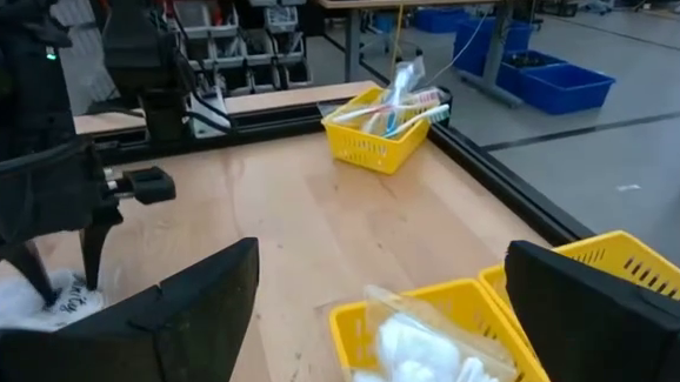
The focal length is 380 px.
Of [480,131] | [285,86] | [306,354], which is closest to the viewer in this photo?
[306,354]

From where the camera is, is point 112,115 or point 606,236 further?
point 112,115

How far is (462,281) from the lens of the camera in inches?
10.88

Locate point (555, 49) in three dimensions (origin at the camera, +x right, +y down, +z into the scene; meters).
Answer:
(2.280, -1.492, 3.957)

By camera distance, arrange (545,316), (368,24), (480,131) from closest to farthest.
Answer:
(545,316) → (480,131) → (368,24)

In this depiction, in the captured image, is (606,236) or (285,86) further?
(285,86)

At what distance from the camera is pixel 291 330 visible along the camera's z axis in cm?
30.9

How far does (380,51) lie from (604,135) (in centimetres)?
210.8

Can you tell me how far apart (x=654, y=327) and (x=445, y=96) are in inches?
20.31

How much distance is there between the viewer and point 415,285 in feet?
1.144

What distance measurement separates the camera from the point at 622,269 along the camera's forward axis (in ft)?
1.039

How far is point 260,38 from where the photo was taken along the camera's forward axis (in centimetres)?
209.0

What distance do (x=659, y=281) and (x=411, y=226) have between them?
21.2 centimetres

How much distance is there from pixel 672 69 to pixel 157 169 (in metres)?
4.626

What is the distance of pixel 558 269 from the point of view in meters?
0.082

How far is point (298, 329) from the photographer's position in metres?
0.311

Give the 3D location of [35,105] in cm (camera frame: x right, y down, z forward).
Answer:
(-19.7, -5.6, 24.3)

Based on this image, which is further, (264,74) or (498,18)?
(498,18)

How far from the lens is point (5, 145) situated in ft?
0.796

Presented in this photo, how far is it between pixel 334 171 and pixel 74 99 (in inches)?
112.89

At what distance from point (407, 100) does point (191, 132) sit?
306 mm

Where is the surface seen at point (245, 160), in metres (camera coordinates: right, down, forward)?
(-0.130, -0.042, 0.523)

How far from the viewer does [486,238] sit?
40.0 centimetres
